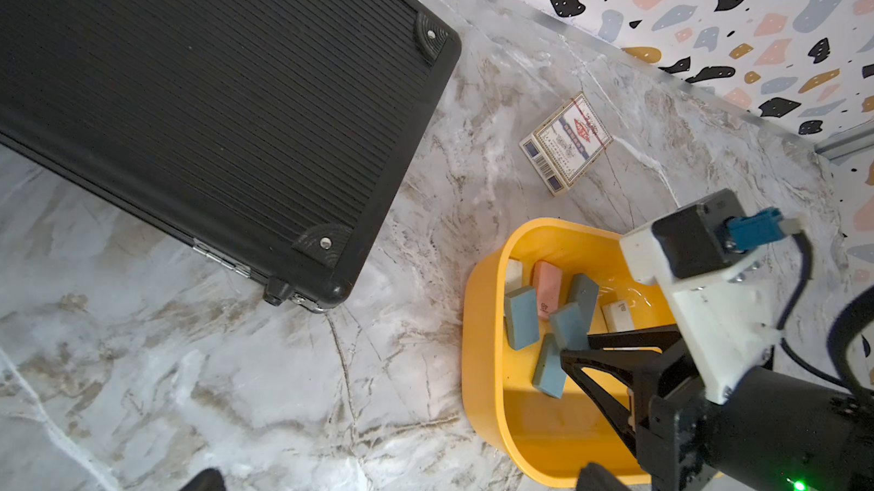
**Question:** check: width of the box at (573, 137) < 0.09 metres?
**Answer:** Yes

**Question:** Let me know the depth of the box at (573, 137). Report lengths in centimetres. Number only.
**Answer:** 34.6

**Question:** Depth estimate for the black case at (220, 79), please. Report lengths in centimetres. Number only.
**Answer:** 19.6

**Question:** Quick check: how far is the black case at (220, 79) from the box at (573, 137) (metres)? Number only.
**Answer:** 0.298

